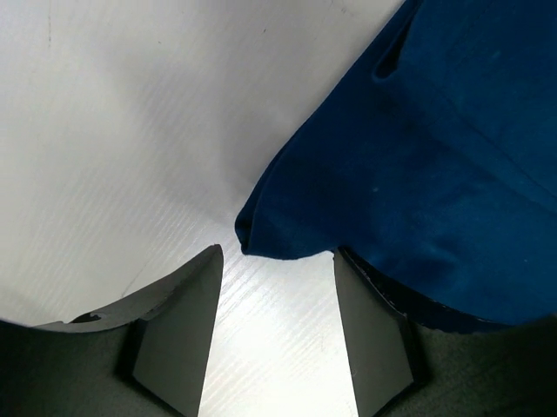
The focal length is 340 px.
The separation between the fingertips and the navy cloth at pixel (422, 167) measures 7.2 cm.
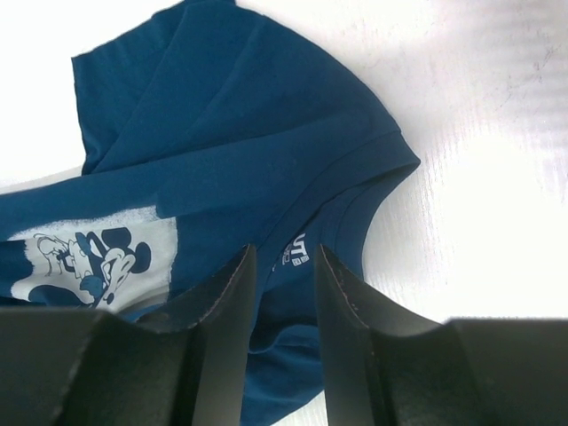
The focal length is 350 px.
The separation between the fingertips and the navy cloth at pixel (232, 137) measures 13.3 cm.
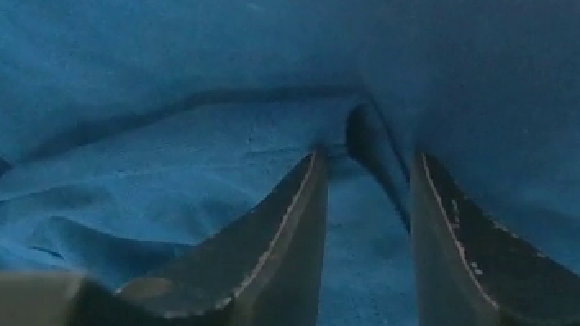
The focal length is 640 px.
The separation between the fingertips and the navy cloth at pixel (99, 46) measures 7.7 cm.
